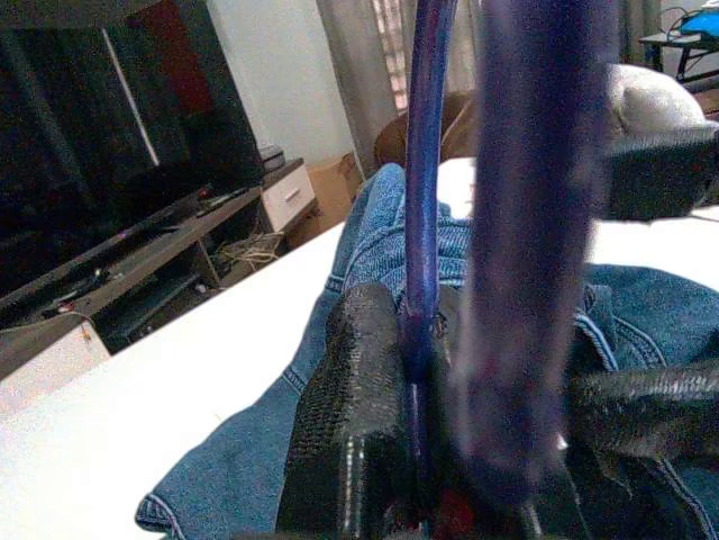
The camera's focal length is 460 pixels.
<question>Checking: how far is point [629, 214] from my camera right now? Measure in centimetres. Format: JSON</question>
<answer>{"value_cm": 15.6}</answer>
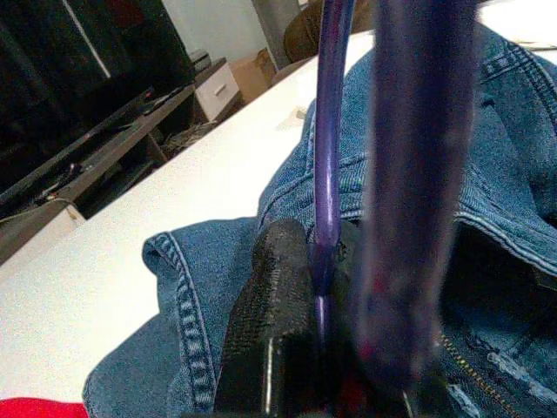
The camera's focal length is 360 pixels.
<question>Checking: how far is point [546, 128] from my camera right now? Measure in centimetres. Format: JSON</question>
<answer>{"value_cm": 19.4}</answer>
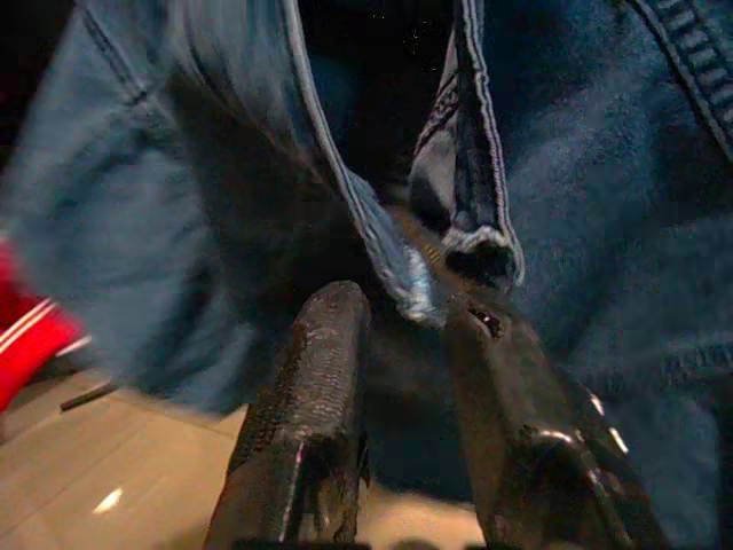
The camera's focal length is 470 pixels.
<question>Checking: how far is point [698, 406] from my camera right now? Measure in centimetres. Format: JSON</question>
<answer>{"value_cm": 16.4}</answer>
